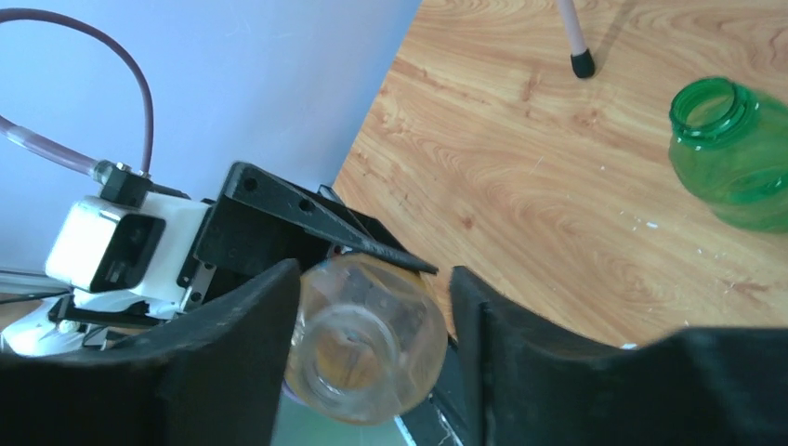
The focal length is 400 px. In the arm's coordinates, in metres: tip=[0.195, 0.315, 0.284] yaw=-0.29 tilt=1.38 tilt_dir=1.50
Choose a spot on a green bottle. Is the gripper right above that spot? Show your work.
Green bottle: pixel (728, 120)
Spot straight below the gripper: (401, 275)
Gap right in the picture ≈ 0.100 m
Gap up in the picture ≈ 0.066 m
Picture right, in the arm's axes = (cos(yaw), sin(yaw)) = (cos(-0.29), sin(-0.29)) = (0.958, -0.286)
Picture up, in the arm's axes = (-sin(yaw), cos(yaw)) = (0.286, 0.958)
Move = gap right × picture right + gap up × picture up = 0.100 × (0.958, -0.286) + 0.066 × (0.286, 0.958) = (0.115, 0.035) m
Goal = tip + move = (0.195, 0.315) + (0.115, 0.035) = (0.310, 0.350) m
Length of the move = √(0.115² + 0.035²) = 0.120 m
Lined up (within 0.02 m)? 0.120 ≥ 0.02, so no
